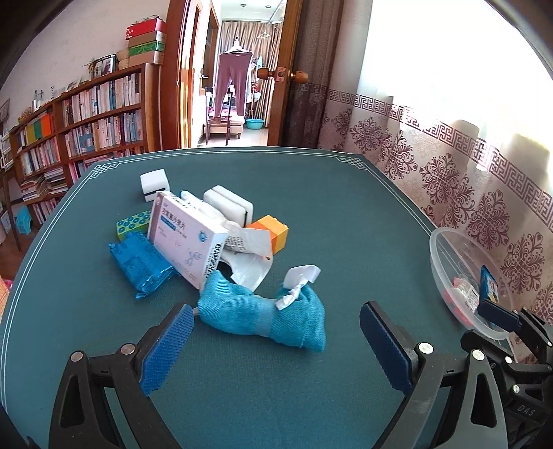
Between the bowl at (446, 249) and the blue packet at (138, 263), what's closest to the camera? The blue packet.
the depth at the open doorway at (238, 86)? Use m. 2.059 meters.
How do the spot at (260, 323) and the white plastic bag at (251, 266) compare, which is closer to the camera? The spot at (260, 323).
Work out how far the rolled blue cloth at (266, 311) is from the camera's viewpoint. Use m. 0.161 meters.
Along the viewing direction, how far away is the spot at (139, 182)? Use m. 0.333 meters.
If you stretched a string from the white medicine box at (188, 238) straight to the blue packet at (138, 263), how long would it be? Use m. 0.066 meters.
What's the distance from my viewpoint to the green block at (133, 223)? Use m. 0.235 meters.
